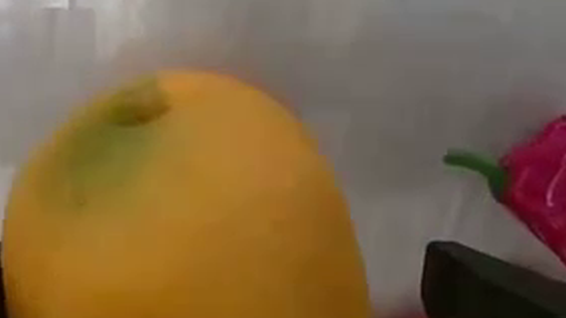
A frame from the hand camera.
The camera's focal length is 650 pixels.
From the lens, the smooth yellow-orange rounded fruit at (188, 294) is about 8.1 cm away.
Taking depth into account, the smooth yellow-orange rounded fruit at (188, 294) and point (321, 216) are 2.2 cm apart.
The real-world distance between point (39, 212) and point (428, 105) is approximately 7.7 cm.
